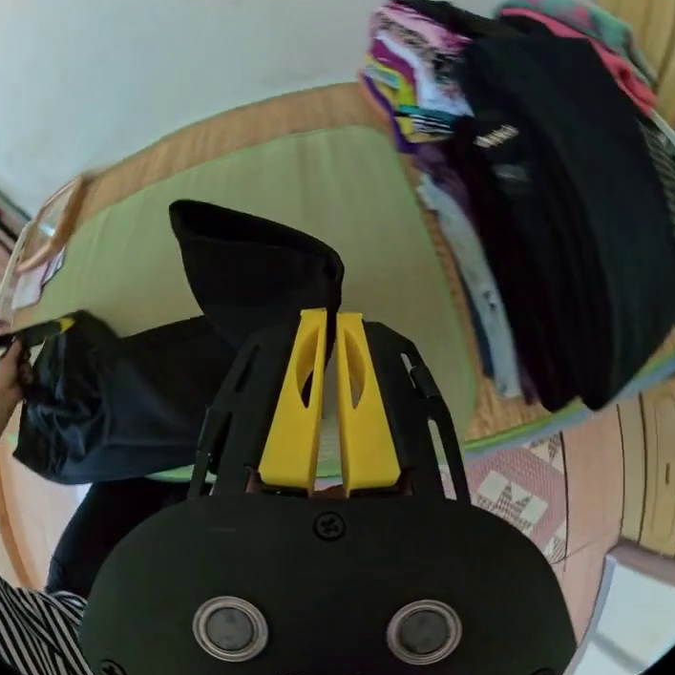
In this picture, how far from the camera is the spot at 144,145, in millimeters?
About 717 mm
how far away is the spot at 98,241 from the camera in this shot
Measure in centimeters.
About 61.9 cm
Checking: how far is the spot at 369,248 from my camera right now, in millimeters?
About 492 mm
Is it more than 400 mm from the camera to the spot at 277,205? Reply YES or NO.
YES
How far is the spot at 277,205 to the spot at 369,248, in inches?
About 9.5 in
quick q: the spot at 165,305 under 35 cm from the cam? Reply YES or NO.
NO
